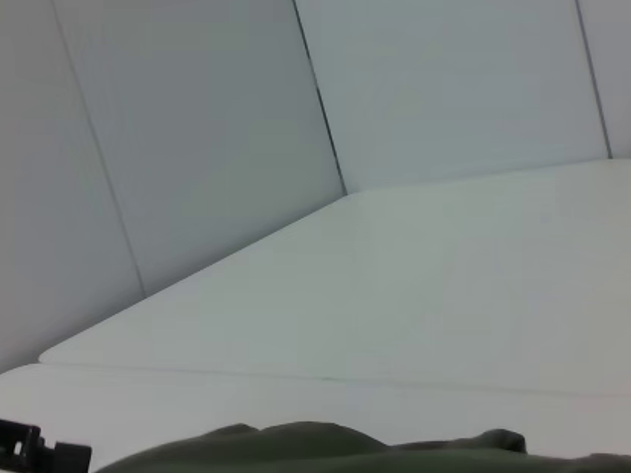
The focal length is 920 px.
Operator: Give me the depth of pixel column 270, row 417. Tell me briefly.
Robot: Looking through the camera, pixel column 270, row 417 is about 62.4 cm away.
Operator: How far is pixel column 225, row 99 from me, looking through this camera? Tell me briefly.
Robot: The distance from the camera to pixel column 225, row 99 is 120.1 cm.
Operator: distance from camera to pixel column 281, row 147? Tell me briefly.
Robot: The camera sees pixel column 281, row 147 at a depth of 127.5 cm.
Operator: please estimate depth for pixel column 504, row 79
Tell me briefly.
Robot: The camera sees pixel column 504, row 79 at a depth of 114.1 cm.
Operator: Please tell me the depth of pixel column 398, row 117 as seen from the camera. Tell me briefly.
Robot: The distance from the camera to pixel column 398, row 117 is 126.1 cm.
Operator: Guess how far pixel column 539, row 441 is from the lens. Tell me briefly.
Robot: The range from the camera to pixel column 539, row 441 is 49.6 cm.
